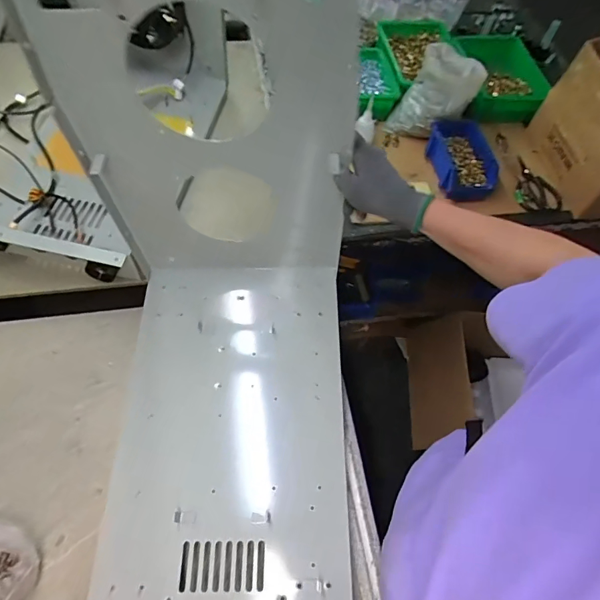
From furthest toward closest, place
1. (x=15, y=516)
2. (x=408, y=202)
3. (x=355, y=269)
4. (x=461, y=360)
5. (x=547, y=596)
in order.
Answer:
(x=461, y=360) > (x=355, y=269) > (x=15, y=516) > (x=408, y=202) > (x=547, y=596)

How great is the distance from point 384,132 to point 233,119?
0.341 meters

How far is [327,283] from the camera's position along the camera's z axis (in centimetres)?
72.3

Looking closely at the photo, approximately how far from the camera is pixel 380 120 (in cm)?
99.3

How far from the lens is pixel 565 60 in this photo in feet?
4.113

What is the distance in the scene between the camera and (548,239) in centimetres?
47.0

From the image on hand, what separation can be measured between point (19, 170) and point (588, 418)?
0.906 meters

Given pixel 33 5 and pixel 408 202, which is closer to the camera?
pixel 33 5

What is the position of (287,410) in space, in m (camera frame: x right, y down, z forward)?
(-0.018, 0.162, 0.627)

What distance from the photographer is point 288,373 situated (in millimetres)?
654

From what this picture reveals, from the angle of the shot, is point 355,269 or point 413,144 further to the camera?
point 355,269

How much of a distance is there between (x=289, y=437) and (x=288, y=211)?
0.388 metres

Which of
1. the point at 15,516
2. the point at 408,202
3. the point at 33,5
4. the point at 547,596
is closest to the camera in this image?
the point at 547,596

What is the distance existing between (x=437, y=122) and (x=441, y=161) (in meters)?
0.090

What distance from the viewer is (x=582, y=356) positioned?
270 mm

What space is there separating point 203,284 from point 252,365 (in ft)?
0.549

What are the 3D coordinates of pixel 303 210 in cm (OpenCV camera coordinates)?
(0.6, -15.9, 76.7)

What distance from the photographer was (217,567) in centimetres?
53.1

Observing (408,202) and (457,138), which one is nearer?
(408,202)

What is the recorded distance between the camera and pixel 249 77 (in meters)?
0.919

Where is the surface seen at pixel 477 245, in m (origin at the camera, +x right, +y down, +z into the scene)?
(0.201, -0.062, 0.488)

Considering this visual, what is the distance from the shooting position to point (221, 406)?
62.8cm

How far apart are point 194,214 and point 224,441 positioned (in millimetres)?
403
